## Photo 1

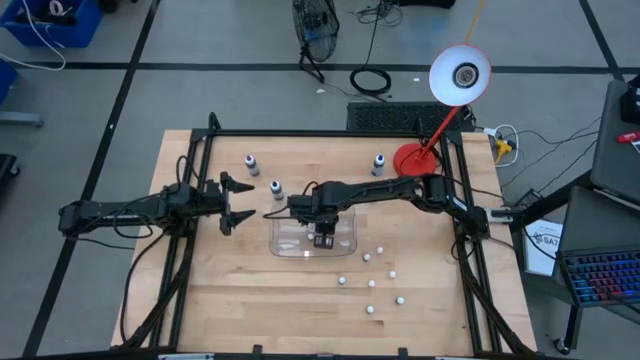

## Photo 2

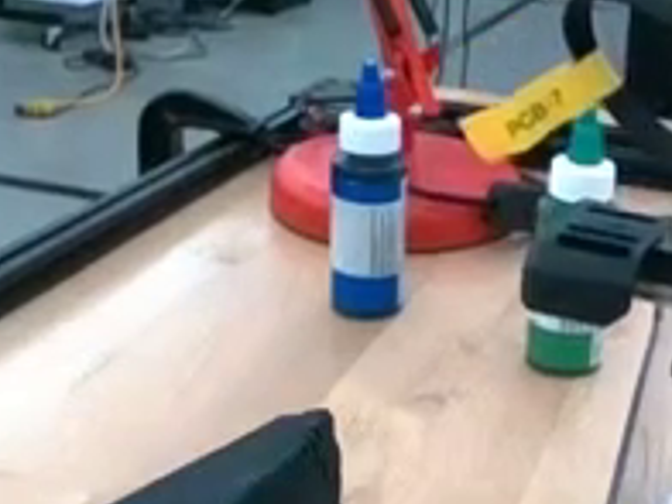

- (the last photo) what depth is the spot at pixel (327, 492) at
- 10.5 centimetres.
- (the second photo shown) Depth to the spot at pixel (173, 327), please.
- 51.8 centimetres.
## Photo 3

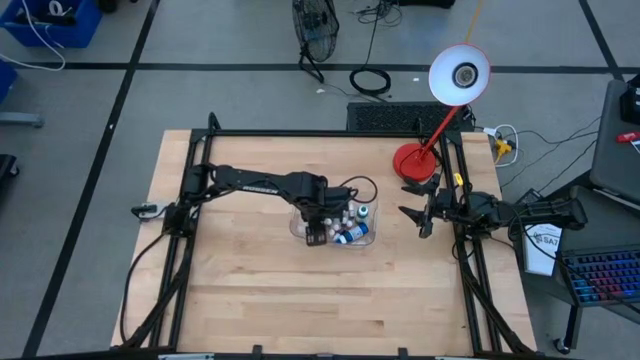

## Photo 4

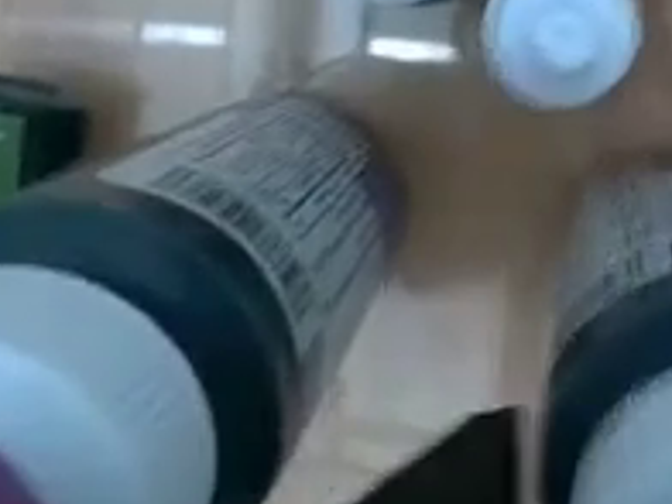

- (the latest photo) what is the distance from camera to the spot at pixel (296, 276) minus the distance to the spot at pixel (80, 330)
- 2.2 centimetres.
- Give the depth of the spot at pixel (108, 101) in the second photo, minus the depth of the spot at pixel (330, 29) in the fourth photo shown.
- 310.5 centimetres.
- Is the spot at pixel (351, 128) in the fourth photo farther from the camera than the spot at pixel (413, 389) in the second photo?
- No.
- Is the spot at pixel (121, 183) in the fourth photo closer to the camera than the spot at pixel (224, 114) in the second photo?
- Yes.
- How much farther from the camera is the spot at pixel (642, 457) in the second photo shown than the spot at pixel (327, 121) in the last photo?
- 24.2 centimetres.
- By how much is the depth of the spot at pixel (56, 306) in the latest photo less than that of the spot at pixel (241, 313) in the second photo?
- 43.1 centimetres.
